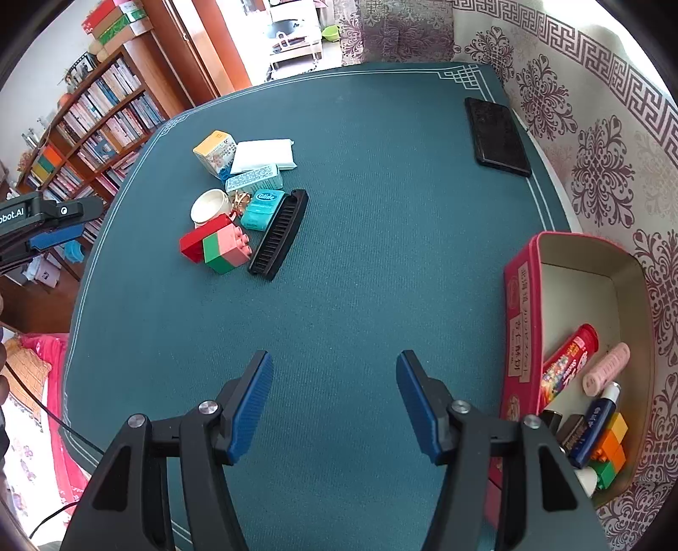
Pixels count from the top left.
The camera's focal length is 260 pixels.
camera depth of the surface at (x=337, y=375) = 8.0 inches
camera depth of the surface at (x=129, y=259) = 12.1 inches
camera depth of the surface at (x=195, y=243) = 9.6 inches
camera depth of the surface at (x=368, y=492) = 6.5 inches
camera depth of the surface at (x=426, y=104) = 11.8 inches
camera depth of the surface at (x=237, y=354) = 8.9 inches
